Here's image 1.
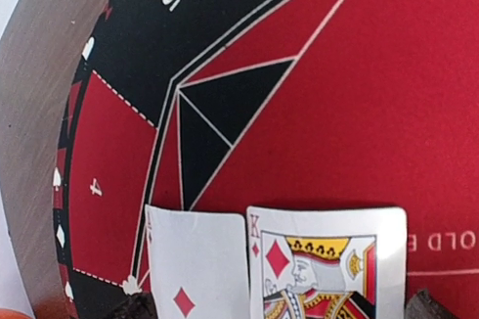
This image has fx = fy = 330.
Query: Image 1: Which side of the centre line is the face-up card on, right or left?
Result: Right.
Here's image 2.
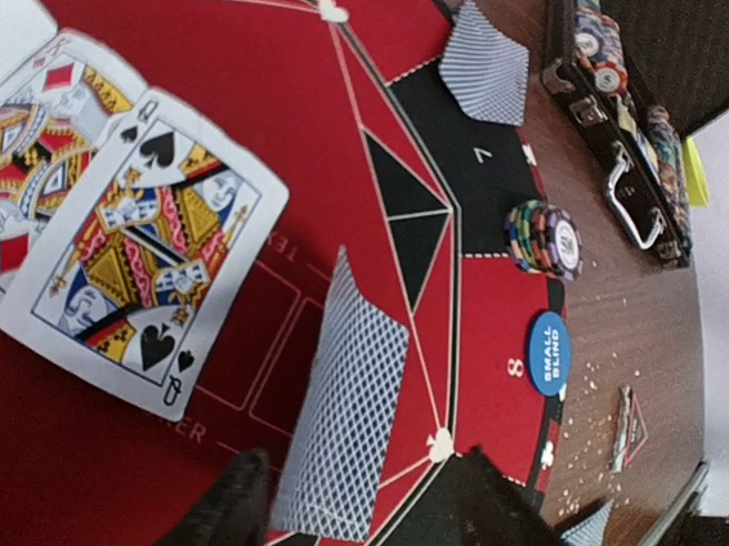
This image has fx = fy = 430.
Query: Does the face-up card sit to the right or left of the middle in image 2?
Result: Left.
